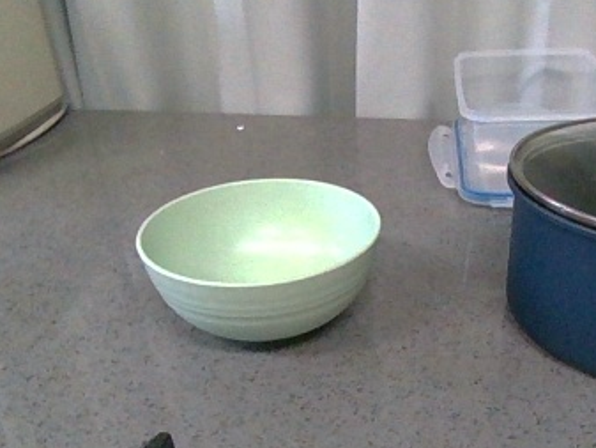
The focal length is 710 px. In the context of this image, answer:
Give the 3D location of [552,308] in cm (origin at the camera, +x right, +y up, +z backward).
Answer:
(12.9, -4.3, -34.2)

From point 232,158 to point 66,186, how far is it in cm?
14.4

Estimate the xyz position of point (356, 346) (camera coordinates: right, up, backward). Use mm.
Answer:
(32, -67, -380)

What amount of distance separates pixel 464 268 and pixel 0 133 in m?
0.453

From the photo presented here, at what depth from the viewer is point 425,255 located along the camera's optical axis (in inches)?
18.49

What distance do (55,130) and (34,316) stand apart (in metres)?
0.384

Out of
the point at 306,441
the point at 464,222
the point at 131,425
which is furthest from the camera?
the point at 464,222

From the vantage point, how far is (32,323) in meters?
0.430

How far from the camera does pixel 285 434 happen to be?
12.59 inches

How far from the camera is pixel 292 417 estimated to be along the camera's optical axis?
0.331 metres

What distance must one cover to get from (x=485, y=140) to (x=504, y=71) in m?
0.215

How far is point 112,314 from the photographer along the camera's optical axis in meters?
0.430

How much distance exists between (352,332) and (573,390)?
0.125m

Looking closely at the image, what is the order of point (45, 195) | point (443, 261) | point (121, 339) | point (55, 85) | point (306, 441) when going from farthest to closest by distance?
point (55, 85), point (45, 195), point (443, 261), point (121, 339), point (306, 441)

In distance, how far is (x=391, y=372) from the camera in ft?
1.169

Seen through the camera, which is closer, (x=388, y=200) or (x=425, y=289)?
(x=425, y=289)

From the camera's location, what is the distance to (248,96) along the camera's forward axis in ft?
2.569

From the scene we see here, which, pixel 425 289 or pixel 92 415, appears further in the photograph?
pixel 425 289

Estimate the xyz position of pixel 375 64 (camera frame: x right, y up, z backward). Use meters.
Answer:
(0.081, 0.161, -0.733)

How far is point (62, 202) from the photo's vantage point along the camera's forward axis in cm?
59.6

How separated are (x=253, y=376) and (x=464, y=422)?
0.111 metres

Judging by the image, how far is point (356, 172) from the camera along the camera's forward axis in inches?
24.51

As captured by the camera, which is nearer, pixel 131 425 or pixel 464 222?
pixel 131 425
